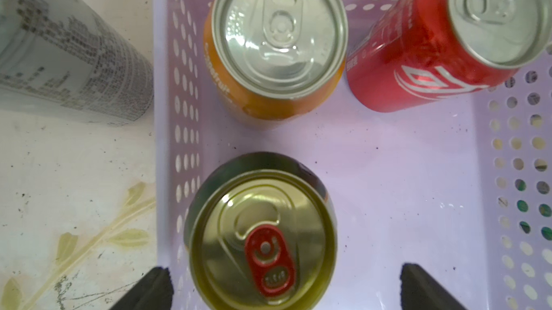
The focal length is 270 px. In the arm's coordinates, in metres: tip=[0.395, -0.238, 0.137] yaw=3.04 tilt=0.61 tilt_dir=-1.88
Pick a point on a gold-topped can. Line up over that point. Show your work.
Gold-topped can: at (263, 240)
Going straight down, the gripper lands at: (283, 275)
Offset right in the image ≈ -0.007 m
Offset up in the image ≈ 0.012 m
Image right, in the arm's axes = (cos(yaw), sin(yaw)) = (cos(3.04), sin(3.04)) = (-0.995, 0.101)
Image up, in the arm's axes = (-sin(yaw), cos(yaw)) = (-0.101, -0.995)
Move = offset right × image right + offset up × image up = -0.007 × (-0.995, 0.101) + 0.012 × (-0.101, -0.995) = (0.006, -0.013) m
New position = tip + move = (0.395, -0.238) + (0.006, -0.013) = (0.401, -0.251) m
Distance to move = √(0.006² + (-0.013)²) = 0.014 m
Lined up already (within 0.02 m)? 0.014 < 0.02, so yes
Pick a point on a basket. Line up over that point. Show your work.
Basket: at (531, 143)
Going straight down, the gripper lands at: (283, 275)
Offset right in the image ≈ 0.191 m
Offset up in the image ≈ 0.052 m
Image right, in the arm's axes = (cos(yaw), sin(yaw)) = (cos(3.04), sin(3.04)) = (-0.995, 0.101)
Image up, in the arm's axes = (-sin(yaw), cos(yaw)) = (-0.101, -0.995)
Move = offset right × image right + offset up × image up = 0.191 × (-0.995, 0.101) + 0.052 × (-0.101, -0.995) = (-0.195, -0.032) m
New position = tip + move = (0.395, -0.238) + (-0.195, -0.032) = (0.200, -0.270) m
Distance to move = √((-0.195)² + (-0.032)²) = 0.198 m
Lined up already (within 0.02 m)? 0.198 ≥ 0.02, so no
